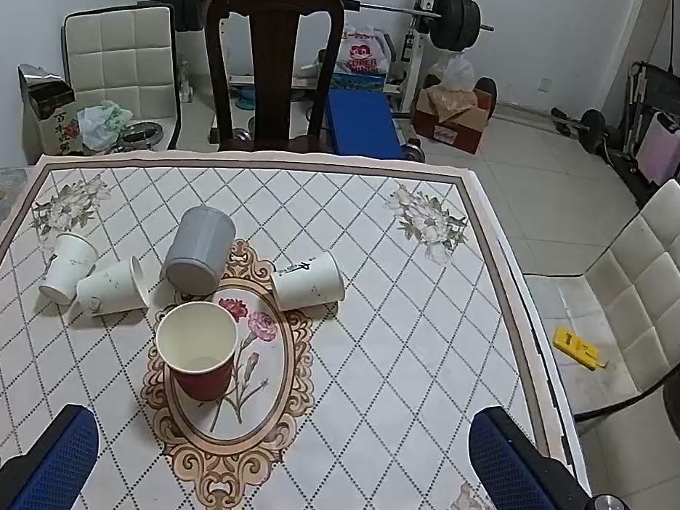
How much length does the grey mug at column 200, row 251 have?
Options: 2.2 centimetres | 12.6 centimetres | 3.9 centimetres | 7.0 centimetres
12.6 centimetres
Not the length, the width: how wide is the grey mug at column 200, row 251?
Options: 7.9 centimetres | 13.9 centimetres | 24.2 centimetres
7.9 centimetres
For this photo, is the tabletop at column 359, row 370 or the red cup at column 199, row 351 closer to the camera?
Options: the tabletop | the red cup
the red cup
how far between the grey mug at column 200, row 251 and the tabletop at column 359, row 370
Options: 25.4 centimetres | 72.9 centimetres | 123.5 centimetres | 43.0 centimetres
25.4 centimetres
